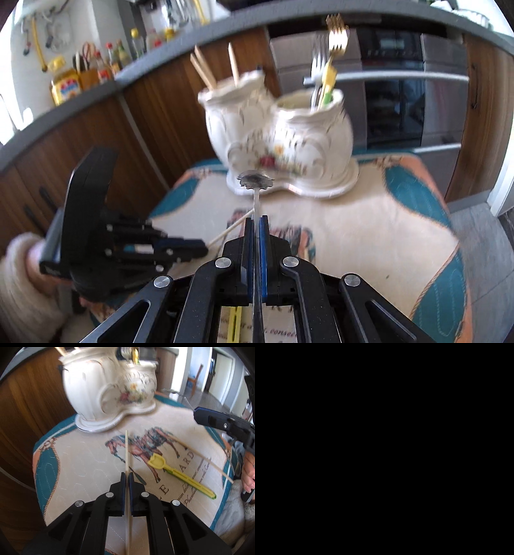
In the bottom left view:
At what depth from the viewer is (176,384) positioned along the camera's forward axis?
79.6 cm

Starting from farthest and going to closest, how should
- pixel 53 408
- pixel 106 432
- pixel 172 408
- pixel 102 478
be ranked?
pixel 53 408 > pixel 172 408 > pixel 106 432 > pixel 102 478

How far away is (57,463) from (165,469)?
0.179 meters

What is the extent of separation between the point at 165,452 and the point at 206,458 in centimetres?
9.2

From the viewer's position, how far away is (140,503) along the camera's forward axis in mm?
72

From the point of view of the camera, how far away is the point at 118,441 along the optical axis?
169mm

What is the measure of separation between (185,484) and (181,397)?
131.1 centimetres

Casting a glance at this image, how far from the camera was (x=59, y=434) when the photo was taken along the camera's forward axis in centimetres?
17.7

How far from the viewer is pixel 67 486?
0.122 metres

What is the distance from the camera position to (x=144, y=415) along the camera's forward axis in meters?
0.210

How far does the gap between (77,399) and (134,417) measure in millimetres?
128

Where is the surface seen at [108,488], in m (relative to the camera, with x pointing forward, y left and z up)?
(0.125, 0.024, -0.049)

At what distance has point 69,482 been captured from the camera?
4.97 inches

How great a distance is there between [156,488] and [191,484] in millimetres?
57

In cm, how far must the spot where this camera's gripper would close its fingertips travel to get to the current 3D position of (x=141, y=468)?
2.7

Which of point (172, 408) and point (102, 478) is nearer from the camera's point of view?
point (102, 478)

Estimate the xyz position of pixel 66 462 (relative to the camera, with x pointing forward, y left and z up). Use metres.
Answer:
(0.144, 0.101, -0.017)

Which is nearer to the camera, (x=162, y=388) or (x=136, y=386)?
(x=136, y=386)

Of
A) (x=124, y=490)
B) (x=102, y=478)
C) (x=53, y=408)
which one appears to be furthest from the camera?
(x=53, y=408)

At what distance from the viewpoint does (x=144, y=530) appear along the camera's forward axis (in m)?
0.092

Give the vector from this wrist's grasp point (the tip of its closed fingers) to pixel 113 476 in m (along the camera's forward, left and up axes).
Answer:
(0.004, 0.017, 0.001)

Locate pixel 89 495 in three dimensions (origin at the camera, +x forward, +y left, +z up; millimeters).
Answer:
(118, 50, -59)

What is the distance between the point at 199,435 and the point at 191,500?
0.146 metres

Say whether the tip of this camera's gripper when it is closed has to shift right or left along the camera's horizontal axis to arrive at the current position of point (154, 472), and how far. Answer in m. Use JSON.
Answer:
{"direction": "right", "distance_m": 0.042}

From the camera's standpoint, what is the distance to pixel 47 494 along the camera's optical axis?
0.109m

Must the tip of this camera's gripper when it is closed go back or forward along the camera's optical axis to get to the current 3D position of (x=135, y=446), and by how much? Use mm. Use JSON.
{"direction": "forward", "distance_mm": 32}

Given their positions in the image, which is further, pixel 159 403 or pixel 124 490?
pixel 159 403
